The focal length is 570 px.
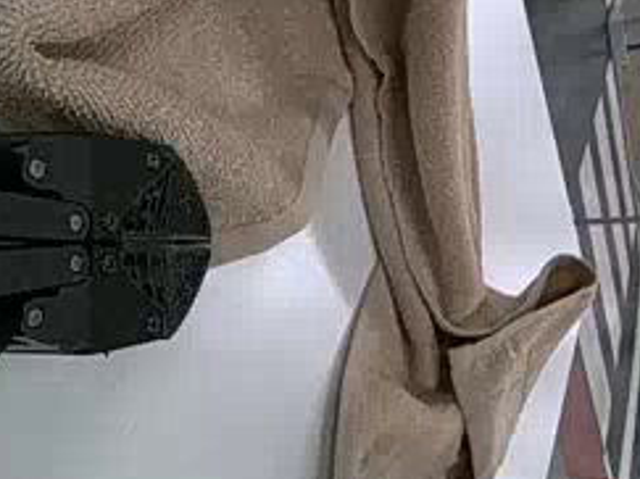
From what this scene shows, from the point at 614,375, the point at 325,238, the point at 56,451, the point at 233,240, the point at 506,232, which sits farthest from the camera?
the point at 614,375

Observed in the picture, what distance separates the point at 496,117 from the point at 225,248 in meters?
0.336

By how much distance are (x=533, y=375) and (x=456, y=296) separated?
0.104 meters

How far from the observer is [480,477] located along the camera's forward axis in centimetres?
32.5

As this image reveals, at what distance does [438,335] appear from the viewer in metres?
0.321

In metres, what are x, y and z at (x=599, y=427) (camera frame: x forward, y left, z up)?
(4.698, -2.447, -1.661)

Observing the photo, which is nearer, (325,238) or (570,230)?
(325,238)

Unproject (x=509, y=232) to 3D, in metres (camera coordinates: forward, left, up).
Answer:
(0.509, -0.175, 0.006)

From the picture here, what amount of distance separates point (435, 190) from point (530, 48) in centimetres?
36.9

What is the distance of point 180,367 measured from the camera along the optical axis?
0.221 metres

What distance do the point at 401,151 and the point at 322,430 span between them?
147 millimetres

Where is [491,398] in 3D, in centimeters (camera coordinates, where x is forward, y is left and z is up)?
(31.3, -9.7, -9.1)

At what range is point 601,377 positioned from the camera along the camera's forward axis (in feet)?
15.788

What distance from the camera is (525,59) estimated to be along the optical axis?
0.557 m

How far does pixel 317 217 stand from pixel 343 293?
0.044m

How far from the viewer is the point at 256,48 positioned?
245 millimetres

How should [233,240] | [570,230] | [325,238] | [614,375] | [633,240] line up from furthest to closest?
1. [633,240]
2. [614,375]
3. [570,230]
4. [325,238]
5. [233,240]

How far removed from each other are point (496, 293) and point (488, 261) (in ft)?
0.371

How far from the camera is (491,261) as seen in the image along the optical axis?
46.7 cm

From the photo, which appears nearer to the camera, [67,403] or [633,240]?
[67,403]

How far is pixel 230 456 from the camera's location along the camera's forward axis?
237mm

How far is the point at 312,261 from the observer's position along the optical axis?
282 mm
